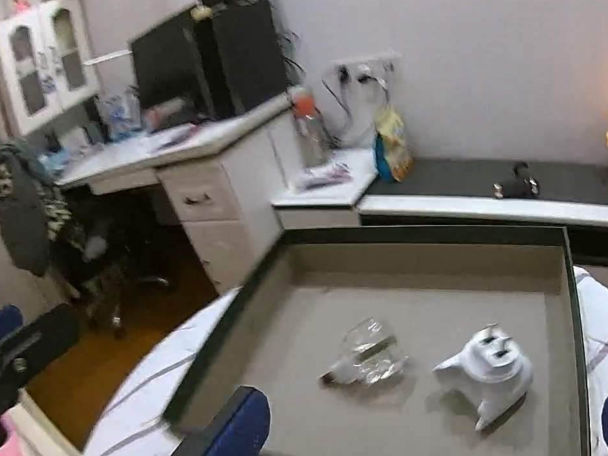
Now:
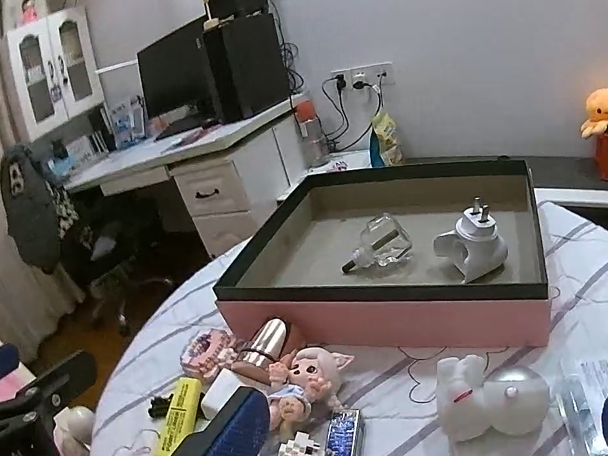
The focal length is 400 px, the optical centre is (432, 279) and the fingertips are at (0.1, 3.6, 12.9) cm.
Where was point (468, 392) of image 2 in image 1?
out of view
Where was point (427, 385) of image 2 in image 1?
out of view
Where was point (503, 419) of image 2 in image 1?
out of view
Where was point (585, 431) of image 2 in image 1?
out of view
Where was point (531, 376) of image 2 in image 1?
out of view
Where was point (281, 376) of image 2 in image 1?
out of view
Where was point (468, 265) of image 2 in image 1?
[481, 408]
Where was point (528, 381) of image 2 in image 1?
out of view
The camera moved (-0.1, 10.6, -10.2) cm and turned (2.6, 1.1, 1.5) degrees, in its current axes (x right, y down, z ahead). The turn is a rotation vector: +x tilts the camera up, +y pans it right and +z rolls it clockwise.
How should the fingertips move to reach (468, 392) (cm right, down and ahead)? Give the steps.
Match in image 1: out of view, so can't triangulate
Estimated depth ≈ 22.6 cm
Right of the camera ≈ 2.1 cm
Down from the camera ≈ 6.6 cm
From the fingertips = (right, down, depth) - fingertips = (2.1, 6.6, 22.6) - (0.1, 3.6, 12.9) = (2.0, 3.0, 9.7) cm
Between the fingers? no
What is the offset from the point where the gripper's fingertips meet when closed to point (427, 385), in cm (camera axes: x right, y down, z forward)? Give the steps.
Match in image 1: out of view, so can't triangulate
Estimated depth ≈ 28.5 cm
Right of the camera ≈ -0.4 cm
Down from the camera ≈ 7.7 cm
From the fingertips = (right, down, depth) - fingertips = (-0.4, 7.7, 28.5) - (0.1, 3.6, 12.9) = (-0.5, 4.1, 15.6) cm
Between the fingers? no
